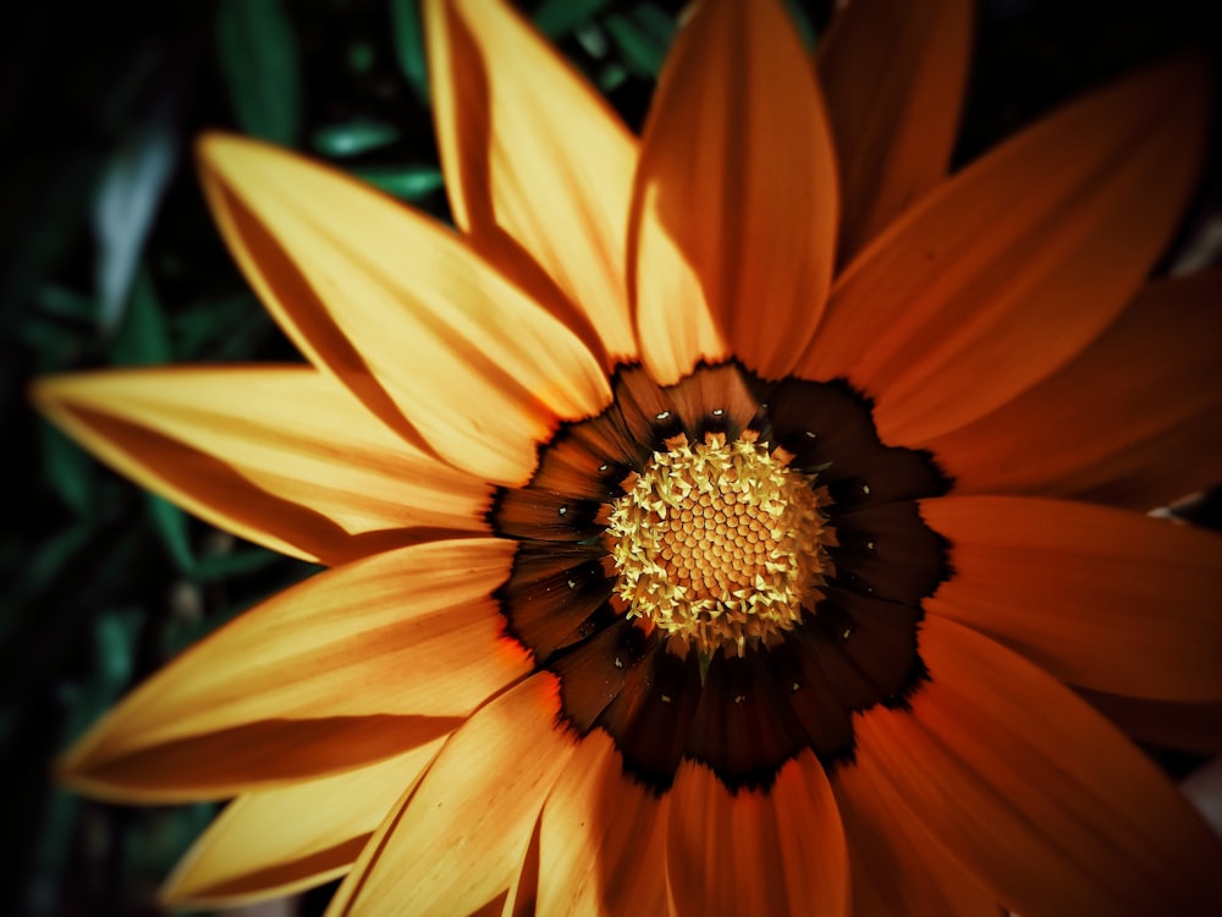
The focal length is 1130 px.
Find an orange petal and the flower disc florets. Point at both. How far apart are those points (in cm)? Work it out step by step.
Orange petal: at (315, 679), depth ≈ 6.9 cm
Flower disc florets: at (719, 543), depth ≈ 8.5 cm
Difference in the image plane ≈ 2.7 cm
Depth difference = 8.5 − 6.9 = 1.6 cm
Distance = √(difference in the image plane² + depth difference²) = √(2.7² + 1.6²) = 3.1 cm
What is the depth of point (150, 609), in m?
0.099
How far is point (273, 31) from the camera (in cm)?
7.0
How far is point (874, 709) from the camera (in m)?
0.080
